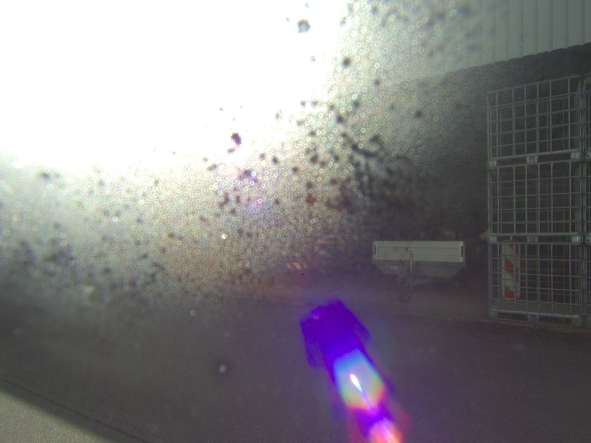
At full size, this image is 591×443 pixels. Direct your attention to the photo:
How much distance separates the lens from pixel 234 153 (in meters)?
17.4

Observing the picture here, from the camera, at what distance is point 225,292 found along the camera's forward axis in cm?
867

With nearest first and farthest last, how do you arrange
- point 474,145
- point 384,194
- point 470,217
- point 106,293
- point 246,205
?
point 106,293
point 246,205
point 474,145
point 470,217
point 384,194

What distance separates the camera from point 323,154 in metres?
17.0

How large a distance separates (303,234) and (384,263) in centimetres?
354

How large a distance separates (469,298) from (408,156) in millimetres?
9881

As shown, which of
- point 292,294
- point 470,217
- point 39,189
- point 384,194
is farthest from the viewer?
point 39,189

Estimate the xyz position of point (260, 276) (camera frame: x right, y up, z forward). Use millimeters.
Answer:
(-820, -1236, 8760)

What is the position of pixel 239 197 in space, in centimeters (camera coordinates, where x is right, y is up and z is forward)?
(-153, 62, 1029)

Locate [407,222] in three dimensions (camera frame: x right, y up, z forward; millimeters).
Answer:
(6045, -74, 20880)

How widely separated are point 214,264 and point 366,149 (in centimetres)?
839

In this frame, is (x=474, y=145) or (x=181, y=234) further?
(x=474, y=145)

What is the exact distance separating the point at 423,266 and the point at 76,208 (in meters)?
18.3

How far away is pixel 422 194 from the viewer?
67.3 ft

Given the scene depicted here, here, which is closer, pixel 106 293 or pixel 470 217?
pixel 106 293

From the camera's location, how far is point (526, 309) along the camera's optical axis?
247 inches

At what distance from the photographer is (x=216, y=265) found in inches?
410

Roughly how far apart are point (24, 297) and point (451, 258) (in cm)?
940

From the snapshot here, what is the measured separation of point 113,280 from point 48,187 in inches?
870

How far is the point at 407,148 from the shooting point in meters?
15.1

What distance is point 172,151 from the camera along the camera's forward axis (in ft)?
57.3

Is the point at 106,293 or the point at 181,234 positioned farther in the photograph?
the point at 181,234

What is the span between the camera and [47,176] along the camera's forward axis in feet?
78.1
